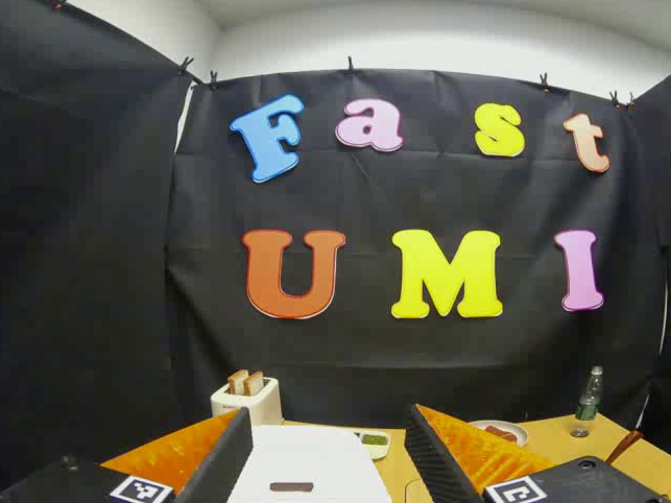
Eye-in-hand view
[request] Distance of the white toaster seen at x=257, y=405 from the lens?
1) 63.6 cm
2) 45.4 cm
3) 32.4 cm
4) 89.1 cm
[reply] 1) 63.6 cm
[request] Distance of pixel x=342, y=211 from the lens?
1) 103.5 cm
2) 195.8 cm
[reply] 1) 103.5 cm
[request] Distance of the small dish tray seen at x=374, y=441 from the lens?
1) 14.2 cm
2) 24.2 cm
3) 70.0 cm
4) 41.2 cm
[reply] 3) 70.0 cm
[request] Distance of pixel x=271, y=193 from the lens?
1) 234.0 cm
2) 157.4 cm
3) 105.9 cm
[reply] 3) 105.9 cm
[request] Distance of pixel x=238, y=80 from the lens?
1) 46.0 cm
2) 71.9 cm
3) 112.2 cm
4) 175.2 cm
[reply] 3) 112.2 cm
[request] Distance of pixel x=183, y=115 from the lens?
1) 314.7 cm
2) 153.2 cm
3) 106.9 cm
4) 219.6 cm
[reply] 3) 106.9 cm
